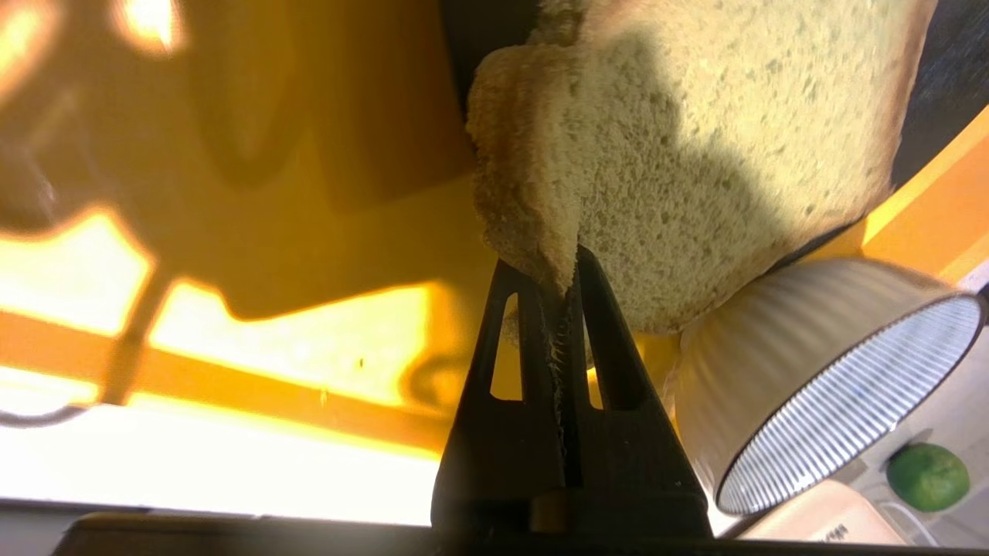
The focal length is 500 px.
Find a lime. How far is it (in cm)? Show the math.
Pixel: (926, 476)
Endpoints: (904, 500), (951, 453)
Size in the image = sqrt((951 - 904)^2 + (500 - 453)^2) = 66 px
Real size ≈ 6.8 cm
Distance = focal length * real size / size in the image = 500 * 6.8 / 66 = 51.5 cm
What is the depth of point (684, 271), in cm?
16.1
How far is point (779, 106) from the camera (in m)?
0.138
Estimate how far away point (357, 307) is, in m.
0.141
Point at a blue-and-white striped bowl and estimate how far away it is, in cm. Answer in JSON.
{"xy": [834, 386], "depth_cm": 22.4}
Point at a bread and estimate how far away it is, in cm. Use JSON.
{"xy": [695, 155], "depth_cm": 13.6}
